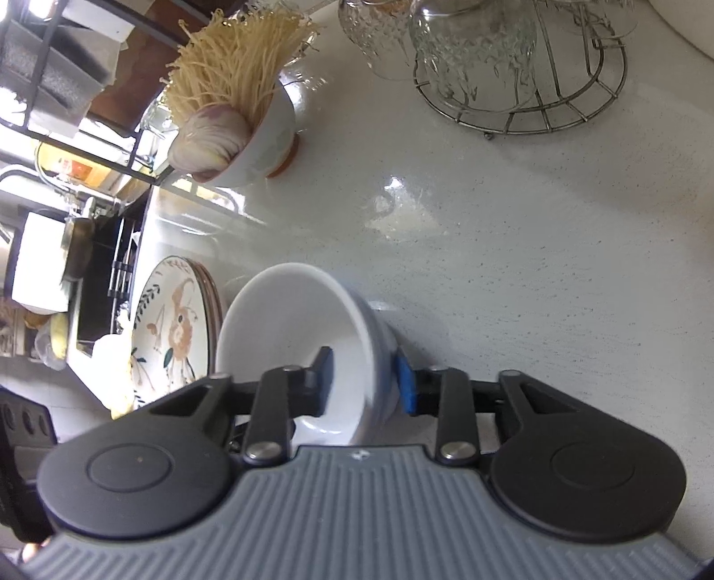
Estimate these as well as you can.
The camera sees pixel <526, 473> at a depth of 45 millimeters.
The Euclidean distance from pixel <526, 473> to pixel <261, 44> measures 278 millimeters.
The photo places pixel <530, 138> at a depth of 174 millimeters.
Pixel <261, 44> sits 197 millimeters from the camera.
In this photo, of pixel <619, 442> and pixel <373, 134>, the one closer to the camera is pixel <619, 442>.
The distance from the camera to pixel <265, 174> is 266 millimeters.
